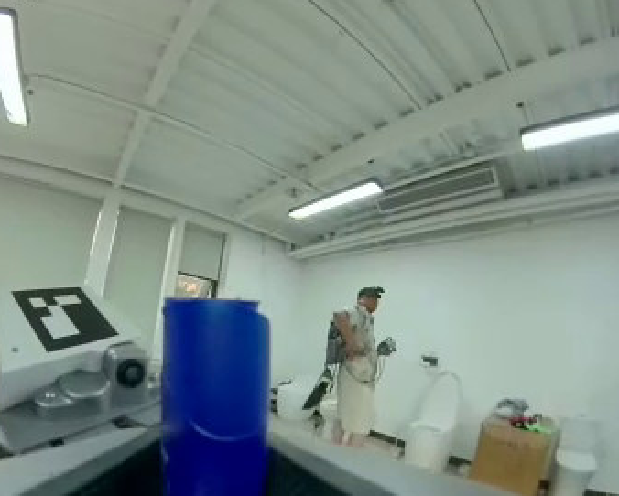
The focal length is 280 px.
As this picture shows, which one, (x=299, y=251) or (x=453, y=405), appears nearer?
(x=453, y=405)

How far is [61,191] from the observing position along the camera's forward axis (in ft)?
7.79

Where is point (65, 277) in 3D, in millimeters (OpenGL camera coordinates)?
(-2678, -226, -2272)

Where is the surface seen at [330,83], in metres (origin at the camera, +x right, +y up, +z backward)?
(0.195, 1.137, -1.904)

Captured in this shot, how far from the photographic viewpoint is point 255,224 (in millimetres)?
3921

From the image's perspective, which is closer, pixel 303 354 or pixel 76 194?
pixel 76 194

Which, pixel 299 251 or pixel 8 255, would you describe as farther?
pixel 299 251

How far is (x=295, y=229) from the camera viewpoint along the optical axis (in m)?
4.29

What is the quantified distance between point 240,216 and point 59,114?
7.728ft

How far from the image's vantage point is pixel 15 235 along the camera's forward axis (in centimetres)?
193.5

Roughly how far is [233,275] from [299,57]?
2841mm

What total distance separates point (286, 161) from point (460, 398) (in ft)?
9.35

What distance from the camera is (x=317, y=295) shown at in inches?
171.06

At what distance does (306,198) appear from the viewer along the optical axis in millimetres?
3305

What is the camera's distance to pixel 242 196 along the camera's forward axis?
345.4 centimetres

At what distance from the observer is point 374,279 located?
3.77m

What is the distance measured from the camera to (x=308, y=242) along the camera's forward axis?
4.51 metres

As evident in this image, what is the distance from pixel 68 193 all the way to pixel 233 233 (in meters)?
2.26

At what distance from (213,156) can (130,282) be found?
1832 millimetres

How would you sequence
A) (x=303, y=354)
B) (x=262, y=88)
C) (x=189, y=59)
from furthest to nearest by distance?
1. (x=303, y=354)
2. (x=262, y=88)
3. (x=189, y=59)

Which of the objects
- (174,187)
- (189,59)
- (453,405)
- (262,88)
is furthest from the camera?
(174,187)

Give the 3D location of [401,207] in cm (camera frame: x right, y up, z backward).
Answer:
(94.2, 41.5, -295.3)

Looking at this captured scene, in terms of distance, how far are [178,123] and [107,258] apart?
6.135ft
